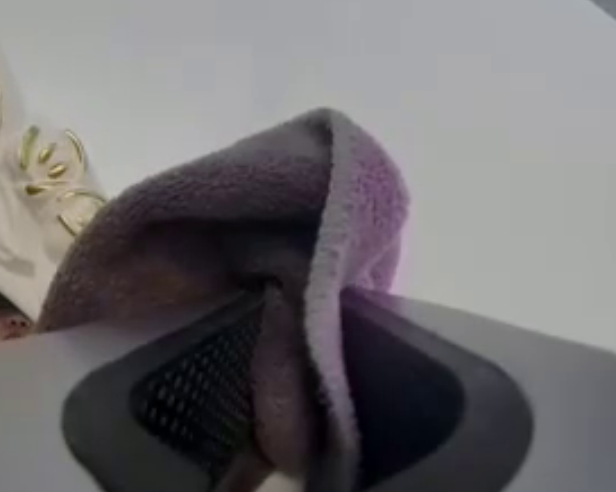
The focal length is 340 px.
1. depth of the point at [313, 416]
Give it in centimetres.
About 10.9 cm.
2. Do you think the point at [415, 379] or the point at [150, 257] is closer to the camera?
The point at [415, 379].
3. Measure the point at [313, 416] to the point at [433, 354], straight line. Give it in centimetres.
About 4.9 cm.
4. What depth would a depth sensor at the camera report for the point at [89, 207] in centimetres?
About 10.7 cm.
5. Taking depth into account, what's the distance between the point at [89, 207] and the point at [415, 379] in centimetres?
About 11.1 cm.
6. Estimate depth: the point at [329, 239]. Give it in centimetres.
About 9.4 cm.
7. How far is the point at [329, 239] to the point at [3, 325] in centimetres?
About 10.9 cm.
